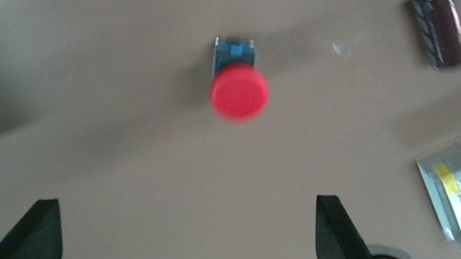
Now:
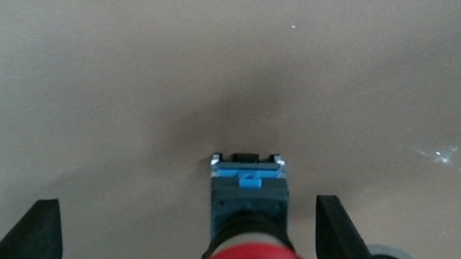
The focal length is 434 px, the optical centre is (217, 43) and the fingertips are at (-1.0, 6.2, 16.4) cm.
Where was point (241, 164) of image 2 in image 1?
[231, 41]
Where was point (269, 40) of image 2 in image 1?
out of view
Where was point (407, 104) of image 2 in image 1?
[321, 17]
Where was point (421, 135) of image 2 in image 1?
[327, 34]
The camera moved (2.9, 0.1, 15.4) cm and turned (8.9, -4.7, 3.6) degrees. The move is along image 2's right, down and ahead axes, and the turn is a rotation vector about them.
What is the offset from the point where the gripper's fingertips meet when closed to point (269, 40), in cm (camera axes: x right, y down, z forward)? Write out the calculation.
Same point in image 1: out of view, so can't triangulate
Depth ≈ 18.5 cm
Right of the camera = (x − centre x) × depth / focal length = (269 − 217) × 18.5 / 434 = 2.2 cm
Down from the camera = (y − centre y) × depth / focal length = (40 − 43) × 18.5 / 434 = -0.1 cm
From the fingertips = (right, down, depth) − fingertips = (2.2, -0.1, 18.5) − (-1.0, 6.2, 16.4) = (3.2, -6.3, 2.1) cm
Would closing now pinch that exact spot? no
